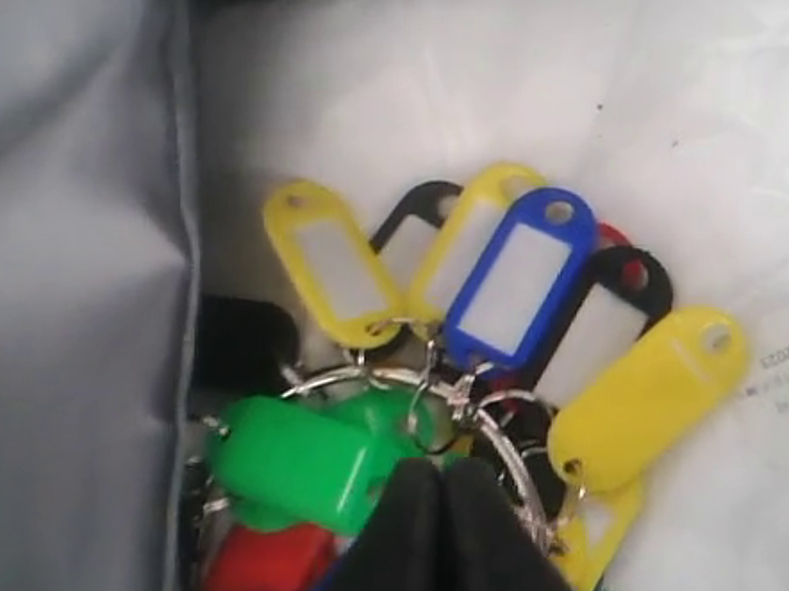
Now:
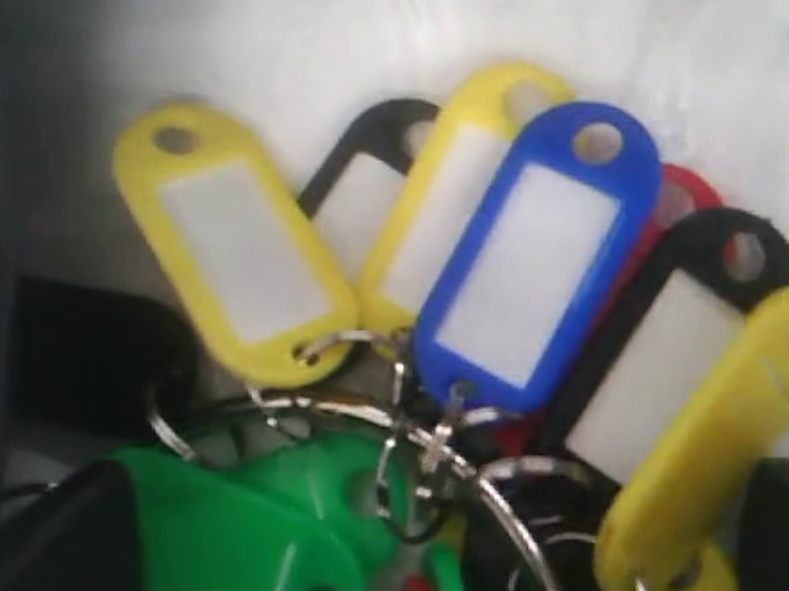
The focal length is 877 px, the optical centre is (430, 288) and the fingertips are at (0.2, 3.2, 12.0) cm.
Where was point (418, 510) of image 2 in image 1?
[439, 433]
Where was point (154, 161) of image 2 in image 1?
[288, 212]
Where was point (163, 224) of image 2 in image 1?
[293, 249]
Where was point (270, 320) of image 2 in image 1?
[353, 308]
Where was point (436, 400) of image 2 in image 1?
[457, 364]
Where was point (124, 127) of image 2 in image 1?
[260, 196]
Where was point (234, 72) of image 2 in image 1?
[331, 163]
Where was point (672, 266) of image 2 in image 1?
[593, 281]
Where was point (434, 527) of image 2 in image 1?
[450, 444]
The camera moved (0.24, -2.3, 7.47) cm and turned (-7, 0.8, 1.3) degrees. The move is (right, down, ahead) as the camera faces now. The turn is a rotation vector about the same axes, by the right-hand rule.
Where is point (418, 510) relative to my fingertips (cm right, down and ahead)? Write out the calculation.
Same point in image 1: (439, 433)
Lens distortion: small
With the camera's turn undone = (439, 433) rotated by (7, -0.8, -1.3) degrees = (429, 324)
Disparity in y = 324 − 510 = -186 px
Pixels from centre = 324 − 288 = 36 px
Depth = (focal length × move down − pixels from centre × move ahead) ÷ disparity = (877 × (-2.3) − 36 × 7.47) ÷ (-186) = (-2017.1 − 268.92) ÷ (-186) = -2286.02 ÷ (-186) = 12.3 cm
Right of the camera = (x − centre x) × depth ÷ focal length = (418 − 430) × 12.3 ÷ 877 = -0.2 cm
Down from the camera = (y − centre y) × depth ÷ focal length = (510 − 288) × 12.3 ÷ 877 = 3.1 cm
Offset = (right, down, depth) − fingertips = (-0.2, 3.1, 12.3) − (0.2, 3.2, 12.0) = (-0.4, -0.1, 0.3) cm
Between the fingers? yes
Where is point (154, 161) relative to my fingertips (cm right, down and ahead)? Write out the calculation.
Same point in image 1: (288, 212)
Lens distortion: small
With the camera's turn undone = (288, 212) rotated by (7, -0.8, -1.3) degrees = (270, 106)
Disparity in x = 270 − 154 = 116 px
Pixels from centre = 270 − 430 = -160 px
Depth = (focal length × move right − pixels from centre × move ahead) ÷ disparity = (877 × 0.24 − (-160) × 7.47) ÷ 116 = (210.48 − (-1195.2)) ÷ 116 = 1405.68 ÷ 116 = 12.1 cm
Right of the camera = (x − centre x) × depth ÷ focal length = (154 − 430) × 12.1 ÷ 877 = -3.8 cm
Down from the camera = (y − centre y) × depth ÷ focal length = (161 − 288) × 12.1 ÷ 877 = -1.8 cm
Offset = (right, down, depth) − fingertips = (-3.8, -1.8, 12.1) − (0.2, 3.2, 12.0) = (-4.0, -5.0, 0.1) cm
Between the fingers? no
